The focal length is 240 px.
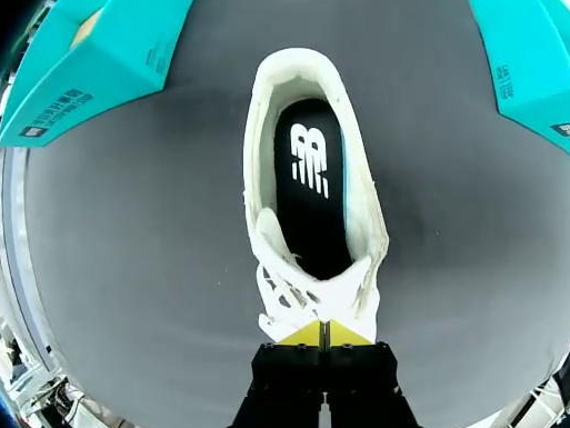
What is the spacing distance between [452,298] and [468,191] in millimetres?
135

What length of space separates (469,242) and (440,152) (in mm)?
114

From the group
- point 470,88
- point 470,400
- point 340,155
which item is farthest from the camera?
point 470,400

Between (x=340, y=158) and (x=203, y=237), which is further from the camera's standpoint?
(x=203, y=237)

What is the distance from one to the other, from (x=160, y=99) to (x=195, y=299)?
23.6cm

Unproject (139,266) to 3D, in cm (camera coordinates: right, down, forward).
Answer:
(-18.7, 5.9, 24.9)

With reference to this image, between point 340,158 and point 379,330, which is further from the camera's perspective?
point 379,330

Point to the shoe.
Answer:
(370, 229)

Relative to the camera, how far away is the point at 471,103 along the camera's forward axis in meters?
0.19

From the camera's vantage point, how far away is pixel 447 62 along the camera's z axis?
0.626ft

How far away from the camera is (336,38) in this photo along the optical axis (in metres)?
0.20

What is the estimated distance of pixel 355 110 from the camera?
0.21 metres

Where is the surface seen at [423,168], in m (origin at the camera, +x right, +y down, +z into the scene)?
(0.142, -0.051, 0.209)

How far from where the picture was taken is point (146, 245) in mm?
244

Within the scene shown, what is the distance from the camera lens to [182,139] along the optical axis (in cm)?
22.8

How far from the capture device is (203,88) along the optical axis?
22.0 centimetres

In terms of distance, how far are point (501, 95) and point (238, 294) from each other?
1.349 feet

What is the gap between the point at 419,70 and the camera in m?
0.20
